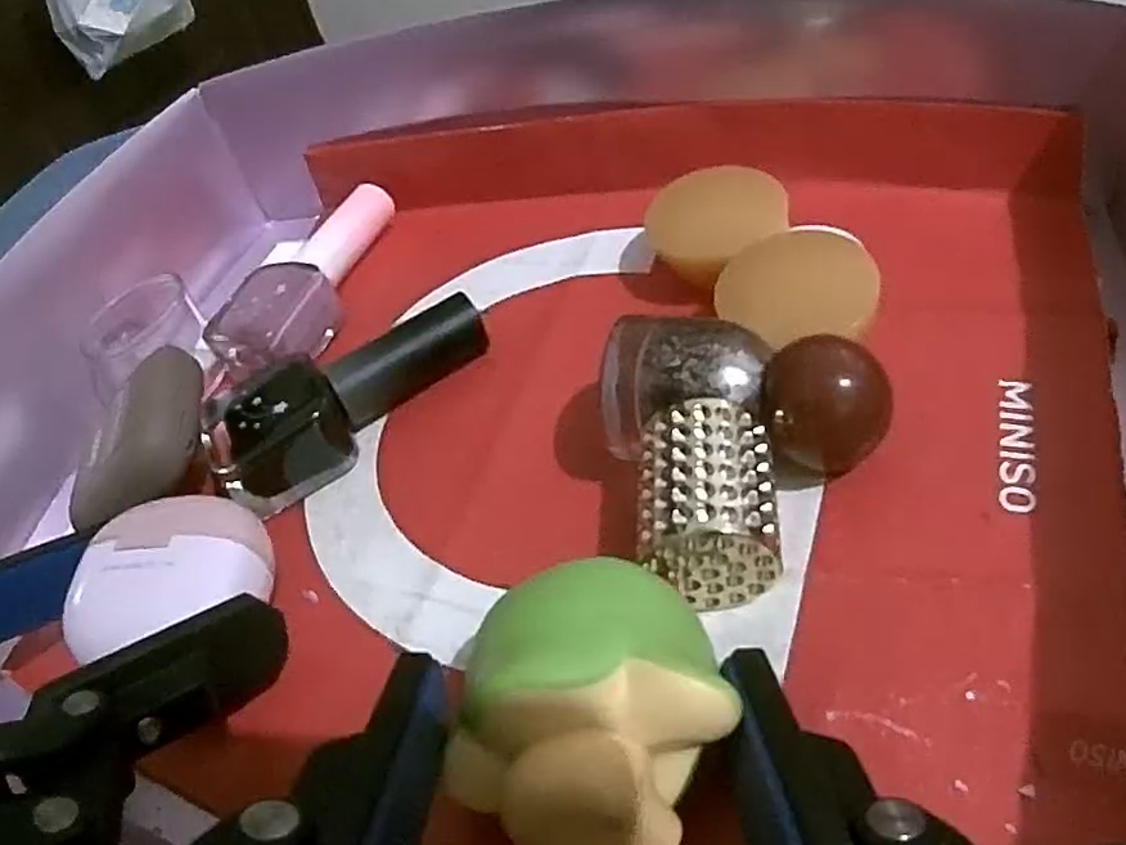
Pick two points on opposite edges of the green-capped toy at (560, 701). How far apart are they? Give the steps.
Physical size ≈ 3.5 cm
Opposite edges: (469, 657), (693, 765)
Size in pixels = sqrt((693 - 469)^2 + (765 - 657)^2) = 249 px
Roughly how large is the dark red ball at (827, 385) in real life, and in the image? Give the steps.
Physical size ≈ 2.7 cm
Opposite edges: (827, 335), (827, 475)
Size in pixels = 475 - 335 = 140 px
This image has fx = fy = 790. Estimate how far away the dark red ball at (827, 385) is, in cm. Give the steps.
Depth = focal length * physical size / size in pixels = 790 * 2.7 / 140 = 15.2 cm
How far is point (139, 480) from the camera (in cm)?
17.8
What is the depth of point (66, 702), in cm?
10.3
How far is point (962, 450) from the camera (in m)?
0.15
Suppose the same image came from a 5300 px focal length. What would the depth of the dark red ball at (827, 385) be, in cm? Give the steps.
Depth = focal length * physical size / size in pixels = 5300 * 2.7 / 140 = 102.2 cm
